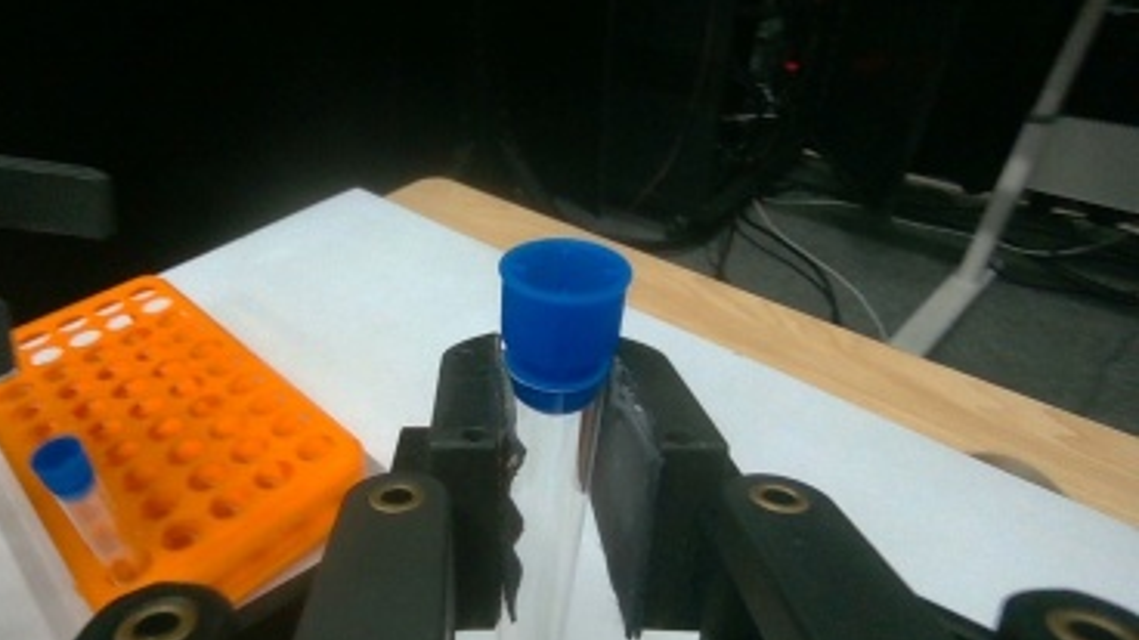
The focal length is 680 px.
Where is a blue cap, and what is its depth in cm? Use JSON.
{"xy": [567, 276], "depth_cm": 7.4}
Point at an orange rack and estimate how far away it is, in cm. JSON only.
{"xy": [230, 465], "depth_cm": 30.8}
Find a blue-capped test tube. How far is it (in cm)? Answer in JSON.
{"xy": [60, 465], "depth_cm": 22.0}
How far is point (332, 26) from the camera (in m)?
1.281
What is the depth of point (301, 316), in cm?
48.6
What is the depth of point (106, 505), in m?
0.245
